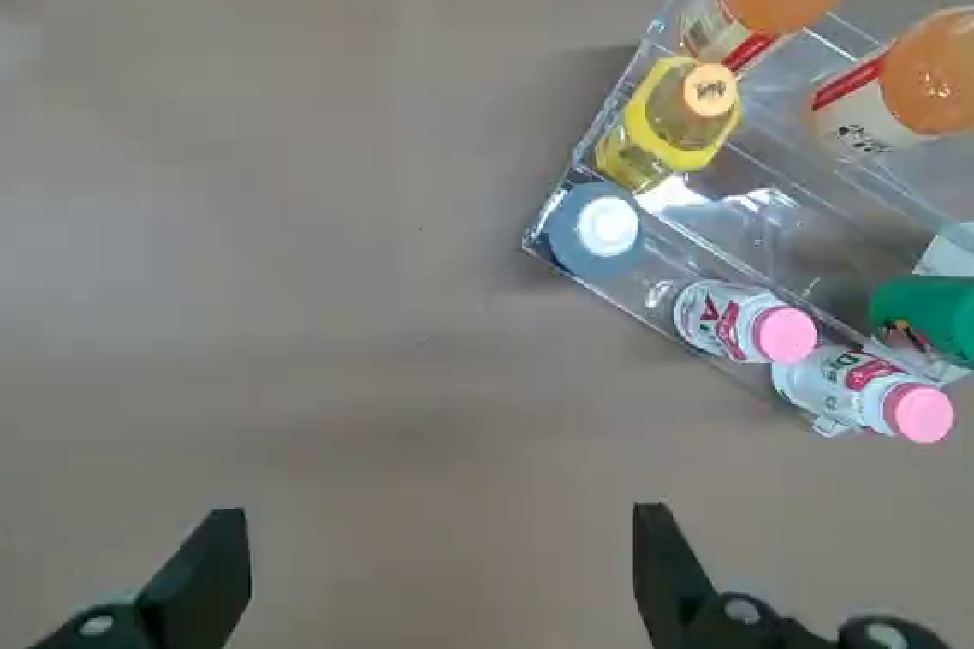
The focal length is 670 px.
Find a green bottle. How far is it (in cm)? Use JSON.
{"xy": [973, 319], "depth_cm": 43.1}
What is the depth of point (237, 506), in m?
0.674
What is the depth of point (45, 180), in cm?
67.1
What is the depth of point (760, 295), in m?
0.499
